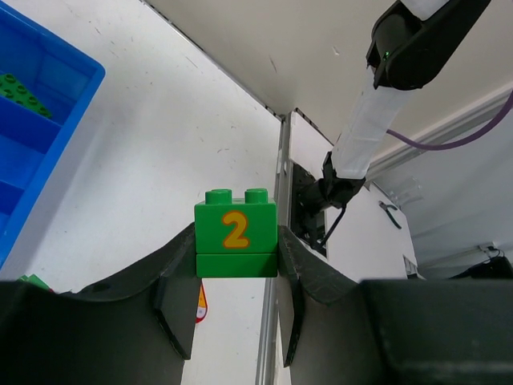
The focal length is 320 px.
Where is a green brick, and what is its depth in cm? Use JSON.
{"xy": [220, 216], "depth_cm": 12.2}
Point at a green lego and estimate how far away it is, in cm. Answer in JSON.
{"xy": [13, 90], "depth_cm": 34.7}
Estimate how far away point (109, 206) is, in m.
0.385
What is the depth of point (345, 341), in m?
0.049
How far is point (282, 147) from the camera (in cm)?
74.6
